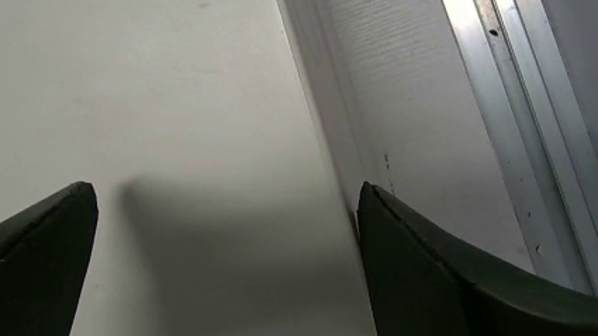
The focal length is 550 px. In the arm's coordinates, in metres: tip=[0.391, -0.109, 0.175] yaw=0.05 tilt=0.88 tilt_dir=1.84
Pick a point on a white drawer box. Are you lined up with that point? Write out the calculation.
White drawer box: pixel (123, 38)
Going straight down, the gripper lands at: (226, 196)
Gap right in the image ≈ -0.029 m
Gap up in the image ≈ 0.042 m
Image right, in the arm's axes = (cos(yaw), sin(yaw)) = (cos(0.05), sin(0.05)) = (0.999, 0.050)
Image up, in the arm's axes = (-sin(yaw), cos(yaw)) = (-0.050, 0.999)
Move = gap right × image right + gap up × image up = -0.029 × (0.999, 0.050) + 0.042 × (-0.050, 0.999) = (-0.031, 0.041) m
Target = tip + move = (0.391, -0.109) + (-0.031, 0.041) = (0.360, -0.068) m
Length of the move = √((-0.031)² + 0.041²) = 0.051 m
Lined up (within 0.02 m)? 0.051 ≥ 0.02, so no
